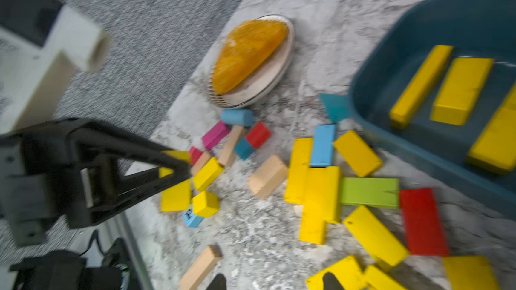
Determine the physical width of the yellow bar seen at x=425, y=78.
1.1 inches

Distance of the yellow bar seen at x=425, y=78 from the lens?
8.9 inches

